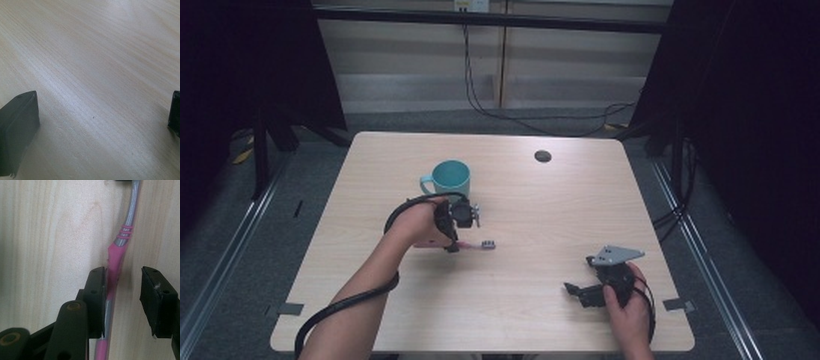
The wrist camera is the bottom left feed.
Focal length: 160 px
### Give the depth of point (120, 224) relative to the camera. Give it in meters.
The camera is 0.11 m from point (120, 224).

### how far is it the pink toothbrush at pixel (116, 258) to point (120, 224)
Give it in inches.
~1 in

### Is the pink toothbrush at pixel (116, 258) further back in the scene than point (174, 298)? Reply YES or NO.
YES

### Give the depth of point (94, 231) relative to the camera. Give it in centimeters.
Roughly 12 cm from the viewpoint.

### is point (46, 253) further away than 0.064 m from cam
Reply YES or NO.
YES

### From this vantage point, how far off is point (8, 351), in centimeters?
5 cm or so.

